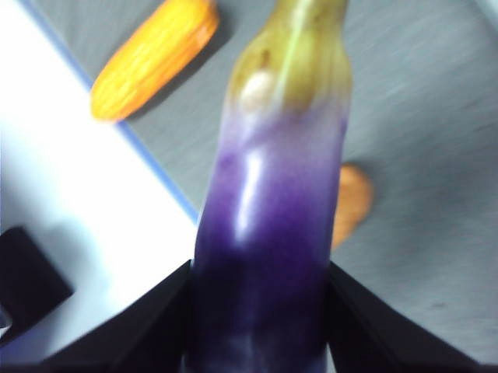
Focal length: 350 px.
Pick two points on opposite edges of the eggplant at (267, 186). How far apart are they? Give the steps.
Actual span: about 3.4 cm
Opposite edges: (210, 181), (338, 193)
Span in the image = sqrt((338 - 210)^2 + (193 - 181)^2) = 129 px
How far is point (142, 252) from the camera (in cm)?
33.4
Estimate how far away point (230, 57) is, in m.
0.322
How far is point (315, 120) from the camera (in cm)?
8.6
